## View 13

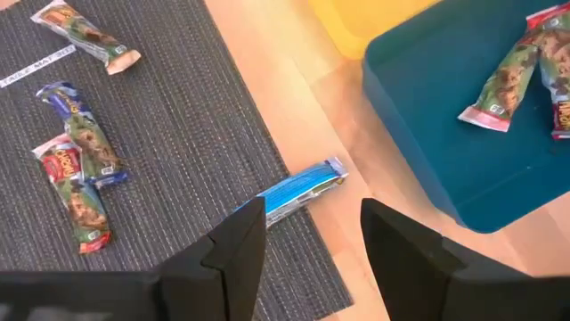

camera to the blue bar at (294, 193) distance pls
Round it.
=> Depth: 11 inches.
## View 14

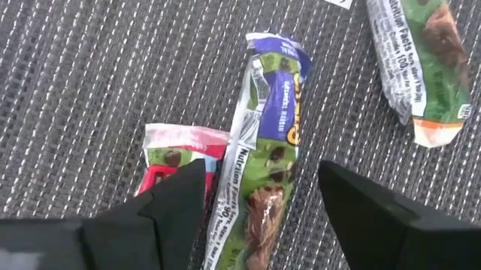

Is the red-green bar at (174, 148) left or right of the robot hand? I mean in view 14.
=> I'd say left.
